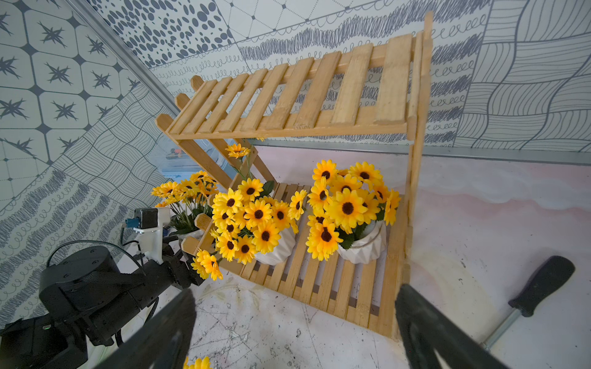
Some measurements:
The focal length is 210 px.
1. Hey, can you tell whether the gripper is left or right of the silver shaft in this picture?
left
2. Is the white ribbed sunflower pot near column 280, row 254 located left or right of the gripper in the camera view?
left
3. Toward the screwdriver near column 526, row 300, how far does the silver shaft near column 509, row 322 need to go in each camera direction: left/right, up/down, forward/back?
19 mm right; 25 mm up; 1 mm back
